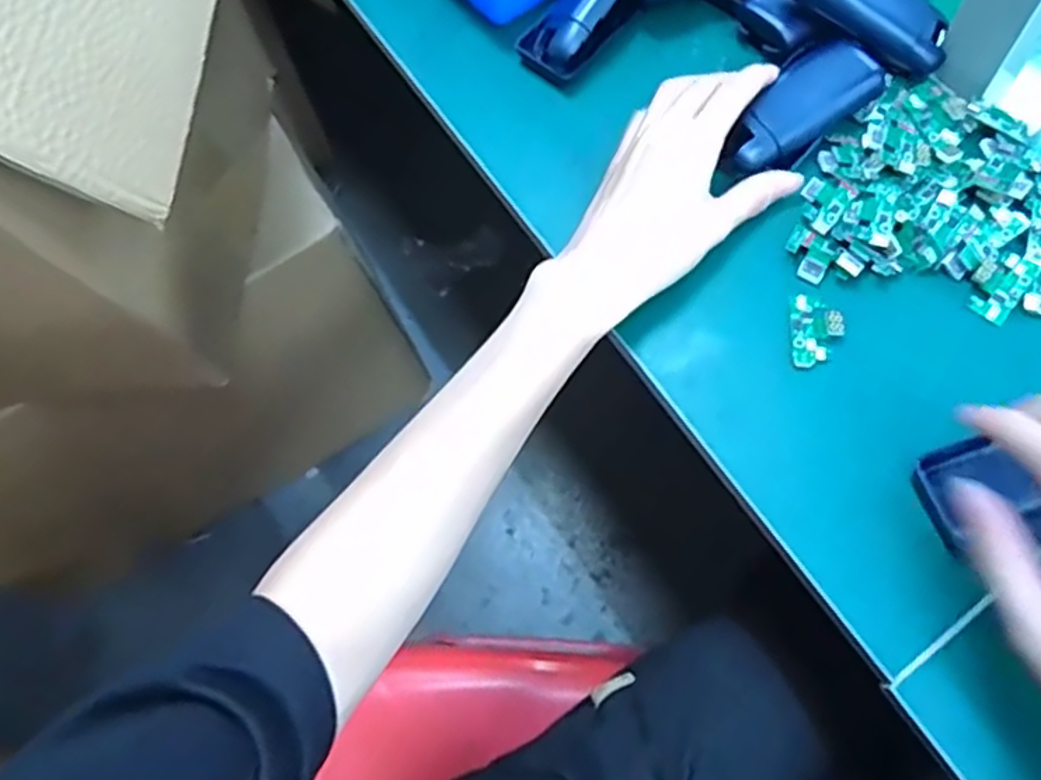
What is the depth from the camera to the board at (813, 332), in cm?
41.5
